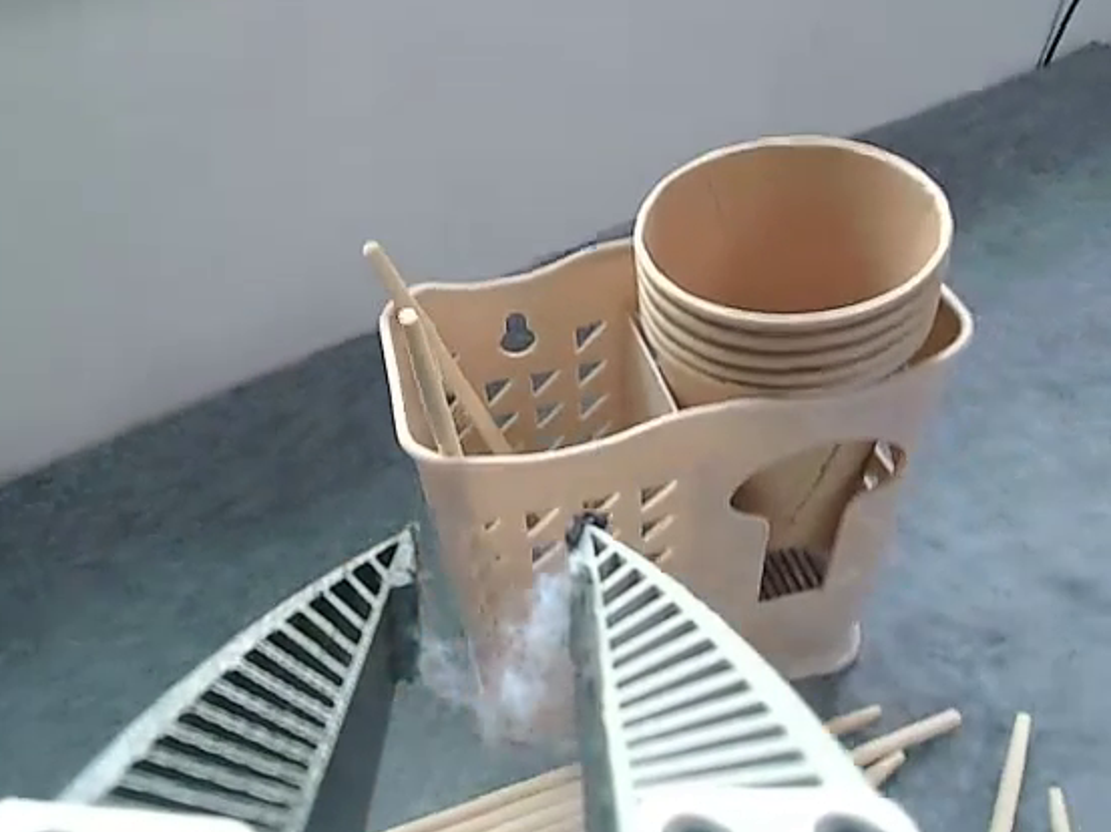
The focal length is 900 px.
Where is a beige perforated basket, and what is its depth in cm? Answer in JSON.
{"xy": [573, 386], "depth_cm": 29.6}
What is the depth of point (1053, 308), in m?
0.449
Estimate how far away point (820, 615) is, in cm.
29.7
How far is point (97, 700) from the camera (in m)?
0.375
